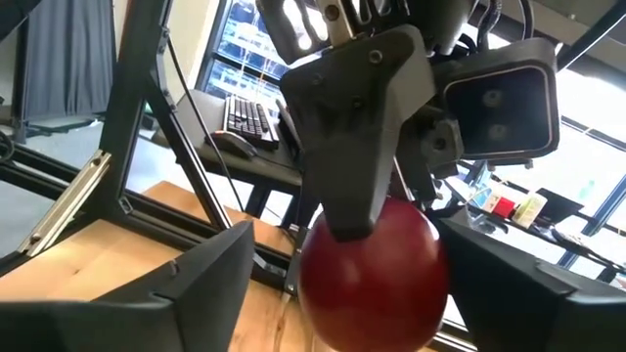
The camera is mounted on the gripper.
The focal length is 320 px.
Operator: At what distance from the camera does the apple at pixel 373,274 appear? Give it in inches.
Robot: 3.2
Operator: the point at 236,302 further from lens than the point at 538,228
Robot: No.
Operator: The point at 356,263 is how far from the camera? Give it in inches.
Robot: 3.2
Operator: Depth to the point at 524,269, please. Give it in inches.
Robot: 2.7
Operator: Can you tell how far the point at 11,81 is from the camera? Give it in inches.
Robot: 79.7
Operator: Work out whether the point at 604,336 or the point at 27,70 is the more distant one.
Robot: point at 27,70
